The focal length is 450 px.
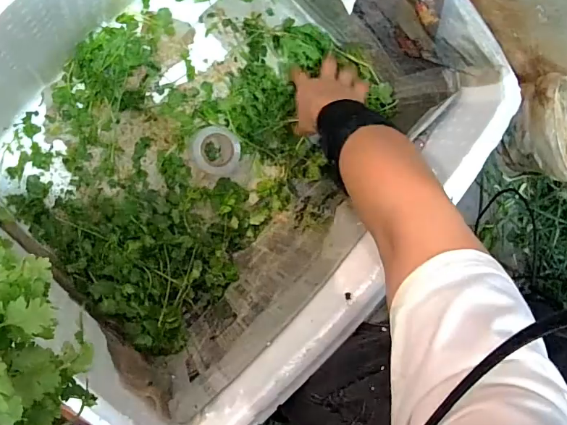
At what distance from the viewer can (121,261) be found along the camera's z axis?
0.555 meters

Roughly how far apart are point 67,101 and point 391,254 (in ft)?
1.490

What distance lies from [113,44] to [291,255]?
358 mm

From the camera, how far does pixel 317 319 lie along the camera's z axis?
1.371 ft

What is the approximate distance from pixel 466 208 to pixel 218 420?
704 millimetres

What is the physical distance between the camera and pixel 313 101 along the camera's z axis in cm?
56.9

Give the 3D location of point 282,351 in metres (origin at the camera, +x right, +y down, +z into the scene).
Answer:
(0.003, 0.131, 0.414)

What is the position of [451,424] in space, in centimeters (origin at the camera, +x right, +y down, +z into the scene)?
(8.9, 9.4, 18.9)

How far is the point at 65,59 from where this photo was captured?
0.515 metres

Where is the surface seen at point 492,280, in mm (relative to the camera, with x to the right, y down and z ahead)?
(128, 33, 243)

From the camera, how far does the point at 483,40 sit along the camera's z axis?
0.436 metres

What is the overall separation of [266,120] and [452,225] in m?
0.392

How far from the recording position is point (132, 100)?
574 mm

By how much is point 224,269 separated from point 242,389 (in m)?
0.252

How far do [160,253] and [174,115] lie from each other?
193 mm

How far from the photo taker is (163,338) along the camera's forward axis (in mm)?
556

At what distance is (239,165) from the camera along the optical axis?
63.9 centimetres

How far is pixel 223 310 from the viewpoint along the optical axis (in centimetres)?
56.1
